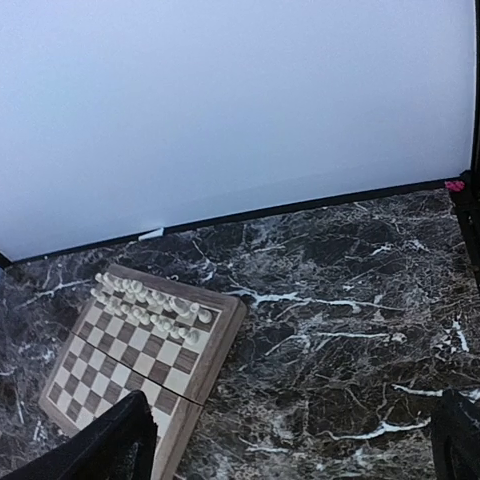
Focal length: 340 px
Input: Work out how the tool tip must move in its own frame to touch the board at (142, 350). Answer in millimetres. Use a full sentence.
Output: In the end effector's own frame, reaching the board at (142, 350) takes a move of 205 mm left, 230 mm down and 254 mm forward.
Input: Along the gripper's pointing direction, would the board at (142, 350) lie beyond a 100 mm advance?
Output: Yes.
